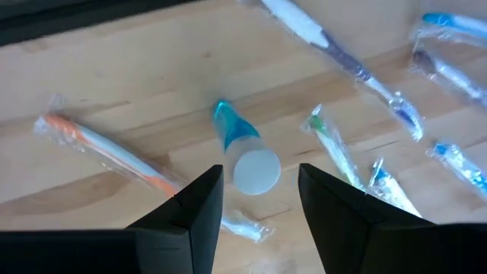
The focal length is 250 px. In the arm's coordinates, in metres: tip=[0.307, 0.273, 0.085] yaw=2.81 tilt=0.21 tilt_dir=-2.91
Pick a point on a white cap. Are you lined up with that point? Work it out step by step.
White cap: pixel (256, 174)
Where the gripper would land: (264, 174)
Gap right in the picture ≈ -0.004 m
Gap up in the picture ≈ 0.001 m
Picture right, in the arm's axes = (cos(yaw), sin(yaw)) = (cos(2.81), sin(2.81)) = (-0.946, 0.326)
Picture up, in the arm's axes = (-sin(yaw), cos(yaw)) = (-0.326, -0.946)
Move = gap right · picture right + gap up · picture up = -0.004 · (-0.946, 0.326) + 0.001 · (-0.326, -0.946) = (0.003, -0.002) m
Target = tip + move = (0.307, 0.273) + (0.003, -0.002) = (0.310, 0.271) m
Distance to move = √(0.003² + (-0.002)²) = 0.004 m
Lined up (within 0.02 m)? 0.004 < 0.02, so yes
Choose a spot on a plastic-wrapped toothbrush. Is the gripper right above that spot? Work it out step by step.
Plastic-wrapped toothbrush: pixel (327, 44)
Where the gripper would land: (264, 174)
Gap right in the picture ≈ 0.070 m
Gap up in the picture ≈ 0.065 m
Picture right, in the arm's axes = (cos(yaw), sin(yaw)) = (cos(2.81), sin(2.81)) = (-0.946, 0.326)
Picture up, in the arm's axes = (-sin(yaw), cos(yaw)) = (-0.326, -0.946)
Move = gap right · picture right + gap up · picture up = 0.070 · (-0.946, 0.326) + 0.065 · (-0.326, -0.946) = (-0.087, -0.039) m
Target = tip + move = (0.307, 0.273) + (-0.087, -0.039) = (0.220, 0.234) m
Distance to move = √((-0.087)² + (-0.039)²) = 0.095 m
Lined up (within 0.02 m)? 0.095 ≥ 0.02, so no
